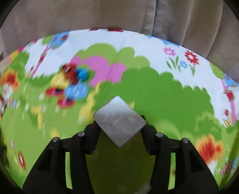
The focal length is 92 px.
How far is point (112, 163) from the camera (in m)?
0.09
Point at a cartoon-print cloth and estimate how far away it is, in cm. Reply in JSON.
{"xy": [164, 97], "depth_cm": 14.1}
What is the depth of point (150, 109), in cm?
13.3
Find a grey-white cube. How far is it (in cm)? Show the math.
Position in the image: (119, 121)
Opposite edges: (105, 133), (132, 108)
Size in pixels = sqrt((132 - 105)^2 + (133 - 108)^2) = 37 px
Actual size: about 3.3 cm
Depth = focal length * actual size / size in pixels = 92 * 3.3 / 37 = 8.2 cm
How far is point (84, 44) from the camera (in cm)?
19.7
